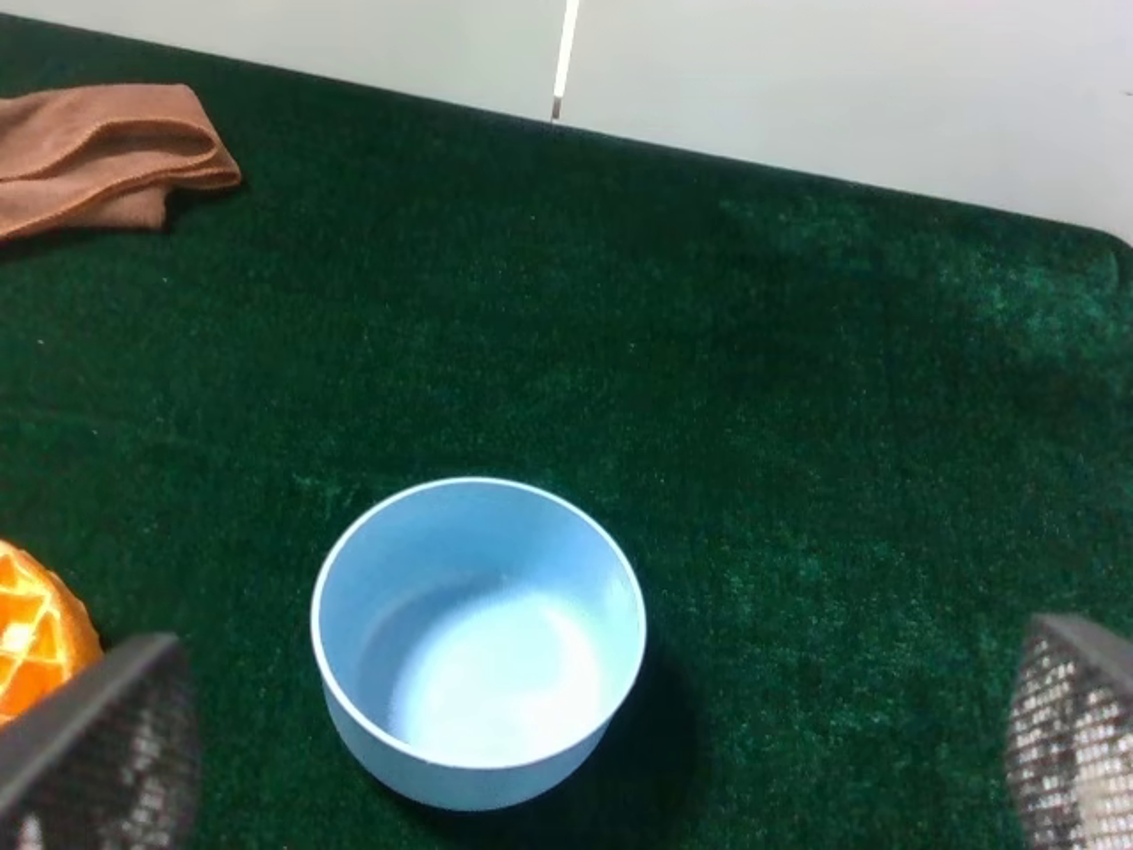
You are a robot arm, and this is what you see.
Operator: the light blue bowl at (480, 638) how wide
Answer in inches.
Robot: It measures about 4.5 in.
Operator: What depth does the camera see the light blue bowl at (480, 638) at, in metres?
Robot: I'd estimate 0.422 m.
